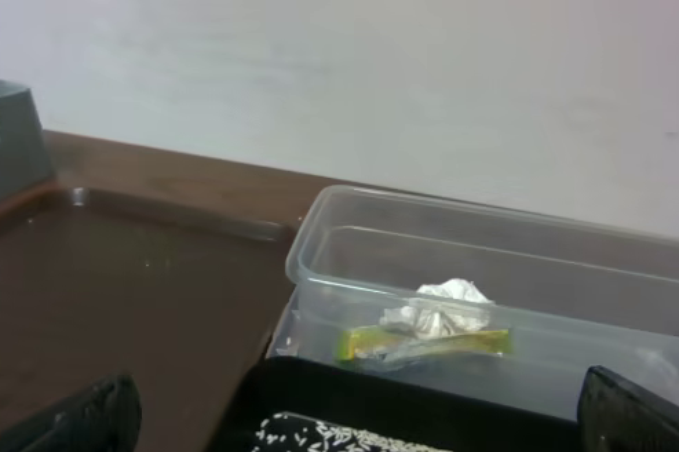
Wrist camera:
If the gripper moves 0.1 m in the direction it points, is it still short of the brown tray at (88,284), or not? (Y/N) Y.
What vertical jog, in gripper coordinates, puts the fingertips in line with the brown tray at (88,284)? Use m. Down 0.111 m.
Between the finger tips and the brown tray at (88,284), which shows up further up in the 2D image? The brown tray at (88,284).
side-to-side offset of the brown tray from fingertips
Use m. Left 0.219 m.
